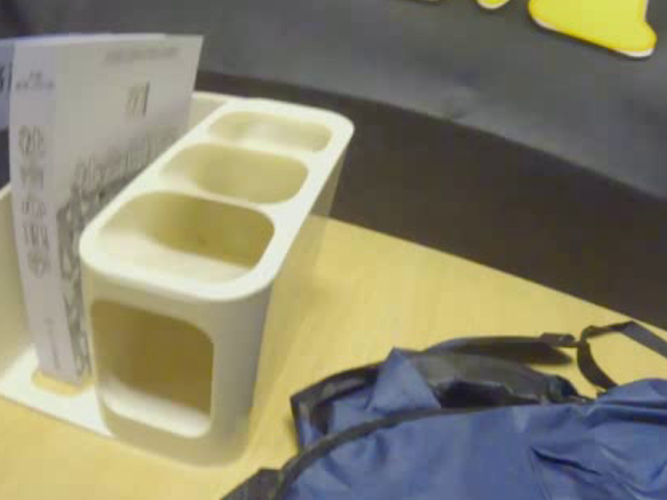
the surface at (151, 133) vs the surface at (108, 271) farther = the surface at (151, 133)
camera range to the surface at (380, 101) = 69 centimetres
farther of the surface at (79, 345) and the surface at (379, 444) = the surface at (79, 345)
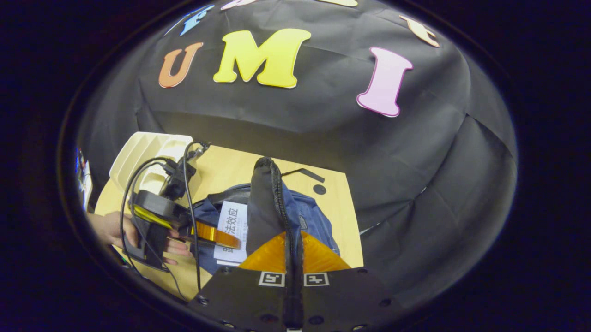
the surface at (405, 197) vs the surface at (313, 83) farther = the surface at (405, 197)
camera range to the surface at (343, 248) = 43 centimetres
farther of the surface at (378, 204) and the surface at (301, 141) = the surface at (378, 204)
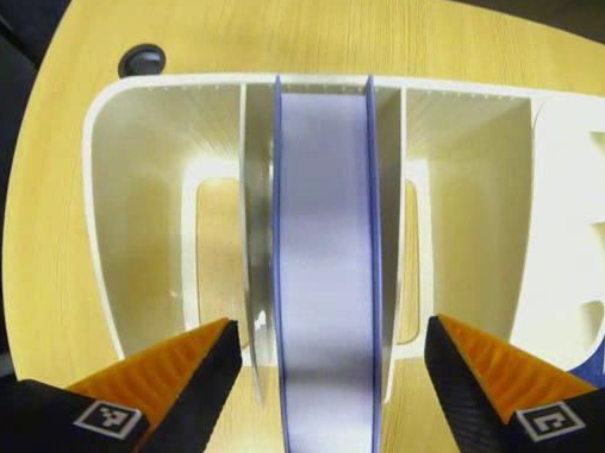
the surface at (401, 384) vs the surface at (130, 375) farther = the surface at (401, 384)
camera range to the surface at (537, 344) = 21 centimetres
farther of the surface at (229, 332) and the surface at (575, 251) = the surface at (575, 251)
